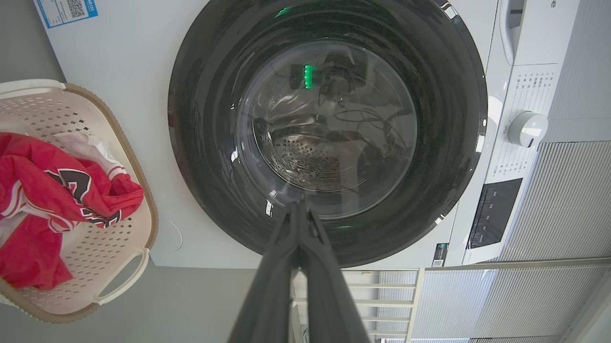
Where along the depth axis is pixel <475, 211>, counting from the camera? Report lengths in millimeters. ~398mm.
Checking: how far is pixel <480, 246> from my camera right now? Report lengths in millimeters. ~433mm.
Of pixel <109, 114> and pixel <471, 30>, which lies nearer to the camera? Pixel <471, 30>.
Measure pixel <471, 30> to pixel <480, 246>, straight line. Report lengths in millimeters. ~377mm.
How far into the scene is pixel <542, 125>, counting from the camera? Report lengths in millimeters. ~315mm.
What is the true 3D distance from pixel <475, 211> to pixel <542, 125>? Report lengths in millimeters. ~166mm.
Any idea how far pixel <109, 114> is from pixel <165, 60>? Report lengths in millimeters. ~117mm.
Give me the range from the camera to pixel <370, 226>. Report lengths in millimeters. ~396mm.
